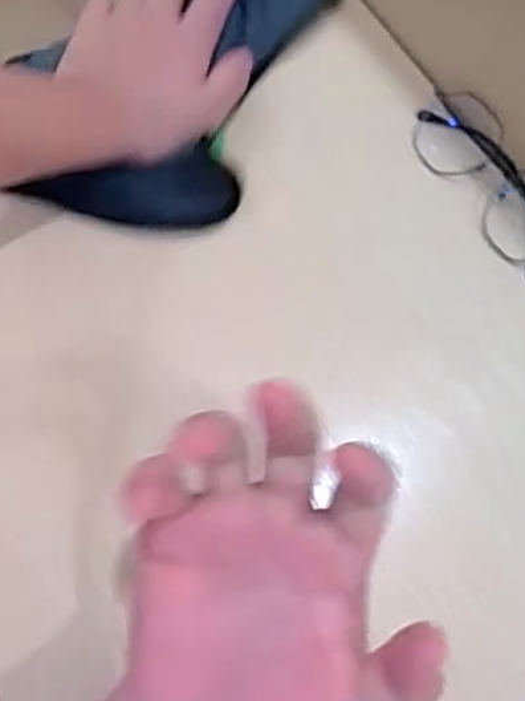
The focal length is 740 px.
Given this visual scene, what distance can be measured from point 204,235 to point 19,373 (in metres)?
0.136

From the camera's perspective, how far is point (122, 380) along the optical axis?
0.429m

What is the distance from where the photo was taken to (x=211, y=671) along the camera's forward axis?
28.1cm

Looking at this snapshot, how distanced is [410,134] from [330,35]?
9.1 centimetres

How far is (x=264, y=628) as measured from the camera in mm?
280

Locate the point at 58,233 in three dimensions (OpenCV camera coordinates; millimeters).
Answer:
(-123, -71, 447)

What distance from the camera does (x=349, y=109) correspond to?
0.477 metres

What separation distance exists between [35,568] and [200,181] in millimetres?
238

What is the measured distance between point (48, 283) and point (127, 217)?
62 mm

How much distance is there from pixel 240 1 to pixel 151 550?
0.367m

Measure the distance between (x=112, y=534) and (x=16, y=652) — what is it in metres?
0.073

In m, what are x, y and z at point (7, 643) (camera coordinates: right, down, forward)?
(-0.128, 0.147, 0.372)

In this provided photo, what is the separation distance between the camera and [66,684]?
0.362 m

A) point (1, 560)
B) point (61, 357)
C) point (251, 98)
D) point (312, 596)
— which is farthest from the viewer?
point (251, 98)

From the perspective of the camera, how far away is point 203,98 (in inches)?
17.52

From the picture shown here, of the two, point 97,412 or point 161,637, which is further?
point 97,412

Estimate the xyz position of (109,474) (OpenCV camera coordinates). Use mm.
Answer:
(-85, 69, 412)

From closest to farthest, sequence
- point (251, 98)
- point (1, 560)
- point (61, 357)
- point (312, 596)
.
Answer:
point (312, 596) → point (1, 560) → point (61, 357) → point (251, 98)

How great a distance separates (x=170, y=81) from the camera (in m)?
0.438

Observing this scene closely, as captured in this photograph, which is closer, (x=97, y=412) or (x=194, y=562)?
(x=194, y=562)

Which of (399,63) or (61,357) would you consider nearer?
(61,357)

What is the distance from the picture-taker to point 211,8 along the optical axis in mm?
477

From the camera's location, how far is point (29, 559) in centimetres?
39.2
